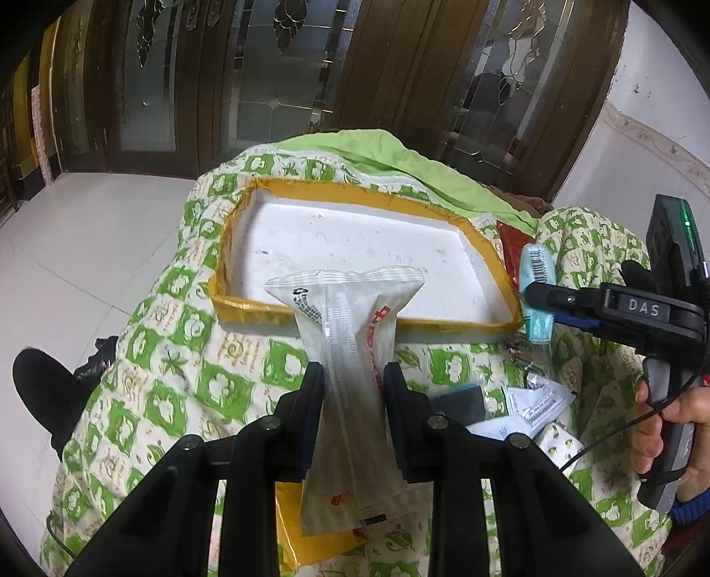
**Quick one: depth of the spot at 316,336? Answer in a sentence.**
The range from the camera to the spot at 316,336 is 11.2 centimetres.

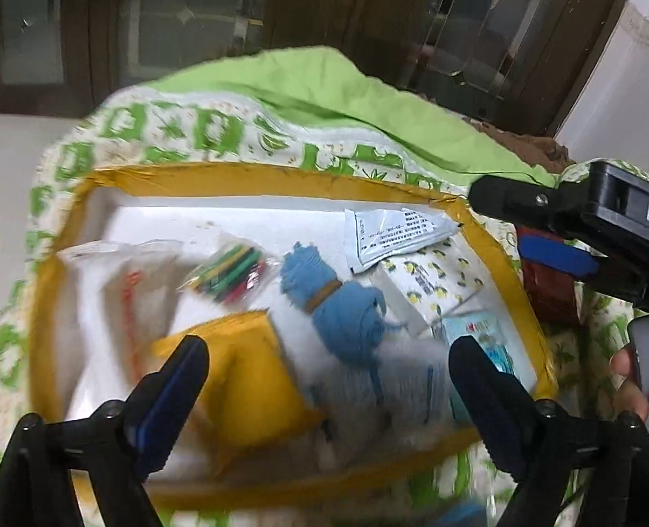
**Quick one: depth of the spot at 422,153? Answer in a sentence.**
The range from the camera to the spot at 422,153 is 30.5 centimetres.

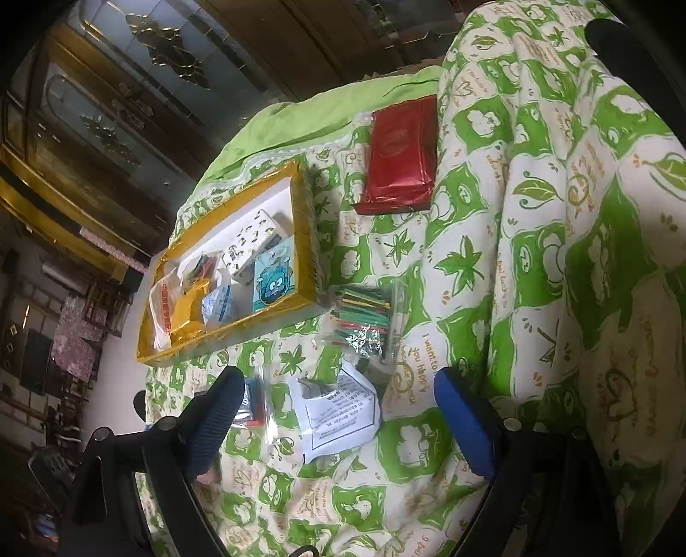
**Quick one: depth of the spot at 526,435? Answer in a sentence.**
The range from the camera to the spot at 526,435 is 5.7 centimetres.

